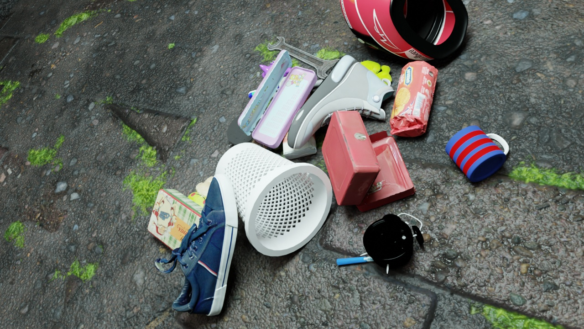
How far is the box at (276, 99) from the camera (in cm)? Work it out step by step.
Edges: (289, 53), (242, 132)
Actual size ≈ 21.2 cm
Size in pixels = √((289 - 242)² + (132 - 53)²) = 92 px
Focal length ≈ 420 px
Depth = focal length × actual size / size in pixels = 420 × 21.2 / 92 = 96.8 cm
